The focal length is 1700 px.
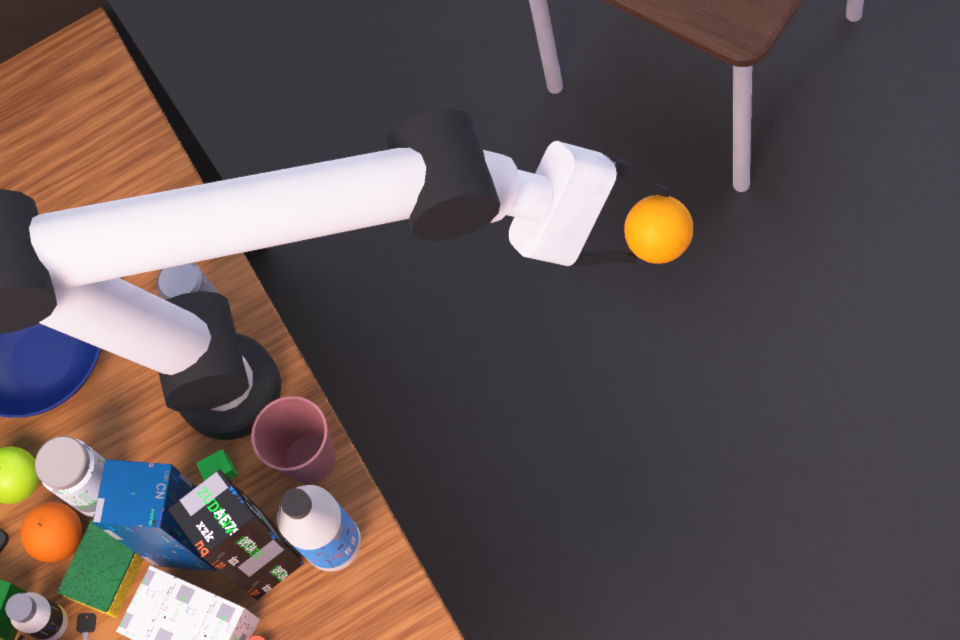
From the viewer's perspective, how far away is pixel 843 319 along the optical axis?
278.4 cm

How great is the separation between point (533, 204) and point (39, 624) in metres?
0.71

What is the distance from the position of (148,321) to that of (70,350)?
351 millimetres

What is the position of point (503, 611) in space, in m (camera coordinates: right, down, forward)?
(0.037, 0.462, 2.690)

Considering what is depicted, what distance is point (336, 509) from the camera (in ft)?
5.89

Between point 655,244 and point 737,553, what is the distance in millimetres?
936

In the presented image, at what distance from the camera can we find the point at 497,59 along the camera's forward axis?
3047 millimetres

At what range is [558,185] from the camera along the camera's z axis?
179.6 centimetres

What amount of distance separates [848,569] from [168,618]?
1.21 metres

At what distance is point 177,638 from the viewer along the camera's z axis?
1830 millimetres

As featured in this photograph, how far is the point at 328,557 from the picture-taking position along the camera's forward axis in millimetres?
1844

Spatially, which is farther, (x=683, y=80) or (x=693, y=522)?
(x=683, y=80)

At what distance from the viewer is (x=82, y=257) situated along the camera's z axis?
5.134 feet

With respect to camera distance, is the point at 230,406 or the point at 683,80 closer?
the point at 230,406

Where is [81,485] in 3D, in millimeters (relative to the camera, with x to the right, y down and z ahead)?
(-437, 181, 1861)

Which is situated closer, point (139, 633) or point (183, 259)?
point (183, 259)

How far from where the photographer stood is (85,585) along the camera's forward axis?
1.90 metres
